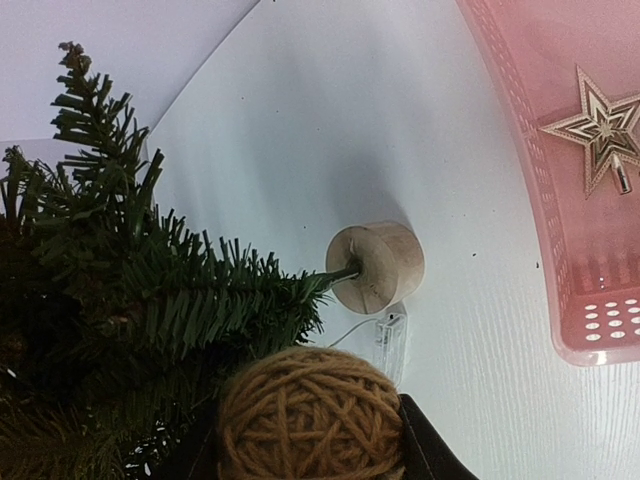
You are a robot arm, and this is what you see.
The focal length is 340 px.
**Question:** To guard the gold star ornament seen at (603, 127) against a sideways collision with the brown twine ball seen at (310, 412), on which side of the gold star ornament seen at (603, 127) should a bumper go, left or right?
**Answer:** Left

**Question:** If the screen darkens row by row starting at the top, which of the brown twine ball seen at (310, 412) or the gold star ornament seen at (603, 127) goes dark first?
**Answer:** The gold star ornament

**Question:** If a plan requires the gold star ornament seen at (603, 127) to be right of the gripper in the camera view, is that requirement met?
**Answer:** Yes

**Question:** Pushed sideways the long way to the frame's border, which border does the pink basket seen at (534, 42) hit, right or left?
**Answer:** Left

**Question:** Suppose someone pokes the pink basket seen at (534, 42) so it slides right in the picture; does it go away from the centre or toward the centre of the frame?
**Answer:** Away from the centre

